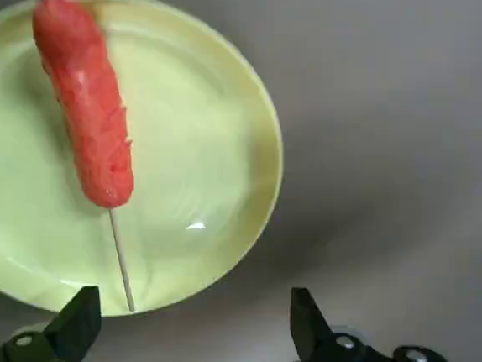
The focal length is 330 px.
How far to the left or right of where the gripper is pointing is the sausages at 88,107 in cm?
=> Around 4.6 centimetres to the left.
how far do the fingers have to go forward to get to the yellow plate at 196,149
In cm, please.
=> 3.7 centimetres along the approach axis.
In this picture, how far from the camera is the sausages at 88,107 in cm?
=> Roughly 14.0 centimetres.
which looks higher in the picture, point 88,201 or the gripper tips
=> Point 88,201 is higher in the picture.
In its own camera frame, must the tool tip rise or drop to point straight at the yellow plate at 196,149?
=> That's a move up.
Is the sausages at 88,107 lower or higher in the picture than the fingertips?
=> In the picture, the sausages at 88,107 appears higher than the fingertips.
